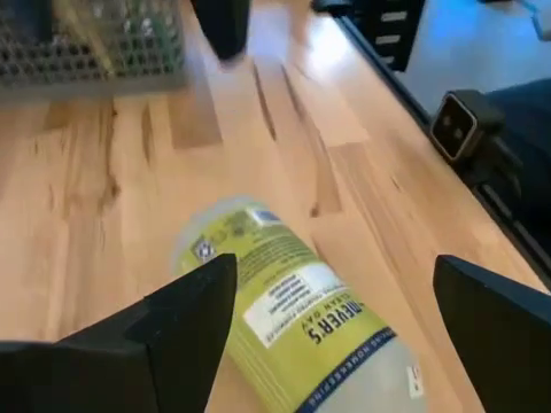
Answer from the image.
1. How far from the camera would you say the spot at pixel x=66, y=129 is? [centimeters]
35.6 centimeters
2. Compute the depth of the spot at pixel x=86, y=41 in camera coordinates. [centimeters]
35.2 centimeters
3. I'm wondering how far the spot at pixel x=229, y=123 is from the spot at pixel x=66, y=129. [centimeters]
15.1 centimeters
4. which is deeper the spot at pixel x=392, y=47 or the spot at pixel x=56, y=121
the spot at pixel x=392, y=47
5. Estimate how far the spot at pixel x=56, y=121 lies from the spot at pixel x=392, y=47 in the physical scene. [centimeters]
57.9 centimeters
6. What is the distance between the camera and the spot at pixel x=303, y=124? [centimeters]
36.7 centimeters
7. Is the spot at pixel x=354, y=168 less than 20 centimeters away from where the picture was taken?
no
